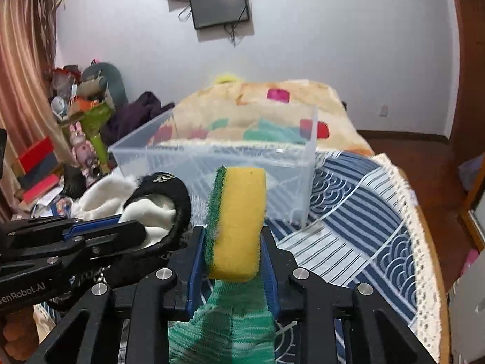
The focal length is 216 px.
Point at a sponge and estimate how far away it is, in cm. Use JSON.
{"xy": [239, 222], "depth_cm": 10.5}
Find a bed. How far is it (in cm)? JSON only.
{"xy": [357, 201], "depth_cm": 20.8}
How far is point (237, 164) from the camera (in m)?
0.188
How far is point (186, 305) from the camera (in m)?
0.061
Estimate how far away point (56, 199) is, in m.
0.669
